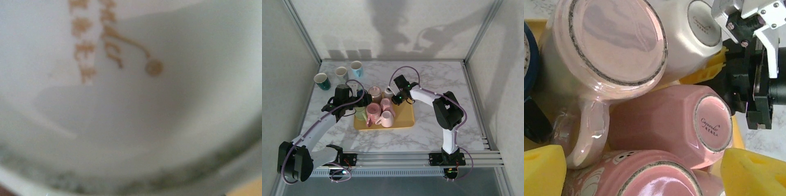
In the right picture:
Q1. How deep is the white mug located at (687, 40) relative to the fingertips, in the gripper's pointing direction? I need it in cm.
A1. 12.0

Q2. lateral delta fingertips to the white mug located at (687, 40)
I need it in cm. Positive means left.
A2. -3.5

